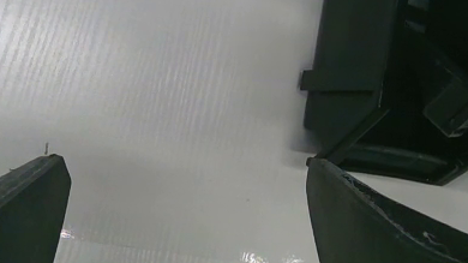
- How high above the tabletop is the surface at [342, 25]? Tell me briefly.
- Measured up from the tabletop, the surface at [342, 25] is at 3 cm.
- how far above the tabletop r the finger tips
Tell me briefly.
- The tool tip's height over the tabletop is 13 cm.
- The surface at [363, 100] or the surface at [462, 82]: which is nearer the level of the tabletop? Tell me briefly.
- Of the surface at [363, 100] and the surface at [462, 82], the surface at [363, 100] is lower.
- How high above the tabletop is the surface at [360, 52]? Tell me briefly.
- Measured up from the tabletop, the surface at [360, 52] is at 5 cm.
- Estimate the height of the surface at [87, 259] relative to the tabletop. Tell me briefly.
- Measured up from the tabletop, the surface at [87, 259] is at 0 cm.
